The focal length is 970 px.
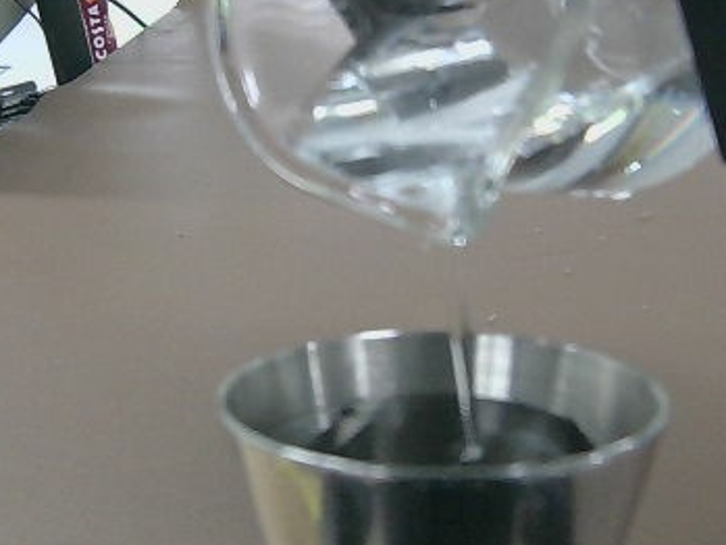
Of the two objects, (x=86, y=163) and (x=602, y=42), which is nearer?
(x=602, y=42)

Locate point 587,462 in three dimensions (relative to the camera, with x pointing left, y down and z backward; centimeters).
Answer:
(-3.5, 3.0, -15.6)

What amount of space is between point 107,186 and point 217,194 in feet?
0.296

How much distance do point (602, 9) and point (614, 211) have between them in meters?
0.500

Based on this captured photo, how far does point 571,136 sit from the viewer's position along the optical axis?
0.126 m

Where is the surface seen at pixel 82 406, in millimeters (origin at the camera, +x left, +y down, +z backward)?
(138, 65, -478)

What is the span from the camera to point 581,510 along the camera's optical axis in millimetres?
160

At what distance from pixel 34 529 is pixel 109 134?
0.456m

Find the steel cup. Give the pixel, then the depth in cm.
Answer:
[442, 491], 14.2 cm

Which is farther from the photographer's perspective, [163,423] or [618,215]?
[618,215]

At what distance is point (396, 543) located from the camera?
146 millimetres

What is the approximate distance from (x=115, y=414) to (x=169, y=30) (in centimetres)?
69.7

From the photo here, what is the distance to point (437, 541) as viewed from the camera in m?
0.145

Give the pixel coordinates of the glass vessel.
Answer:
(437,3)

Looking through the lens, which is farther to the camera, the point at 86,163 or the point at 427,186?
the point at 86,163

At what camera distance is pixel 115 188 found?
2.298ft

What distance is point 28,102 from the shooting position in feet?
3.456

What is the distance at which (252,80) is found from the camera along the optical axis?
5.00 inches

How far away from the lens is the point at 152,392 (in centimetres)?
48.4
